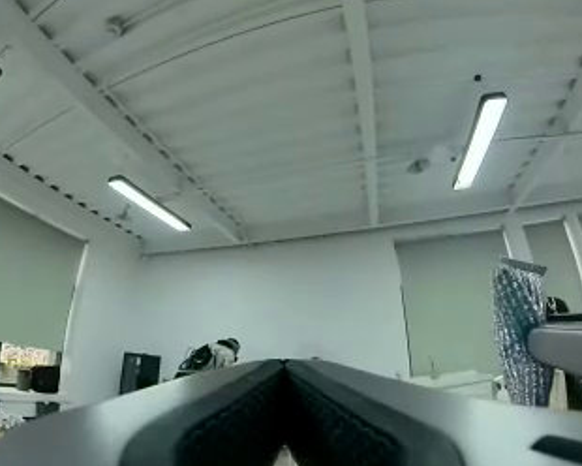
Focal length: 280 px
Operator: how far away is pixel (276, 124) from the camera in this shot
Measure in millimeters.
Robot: about 2207 mm
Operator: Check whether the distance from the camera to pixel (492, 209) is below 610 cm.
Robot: yes
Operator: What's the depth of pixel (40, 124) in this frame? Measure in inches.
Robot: about 76.7 in
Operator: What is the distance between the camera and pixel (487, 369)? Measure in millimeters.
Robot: about 2768 mm
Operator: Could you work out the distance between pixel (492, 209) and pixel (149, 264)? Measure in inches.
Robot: about 203.4 in
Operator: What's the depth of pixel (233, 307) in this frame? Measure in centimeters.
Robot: about 378.5 cm
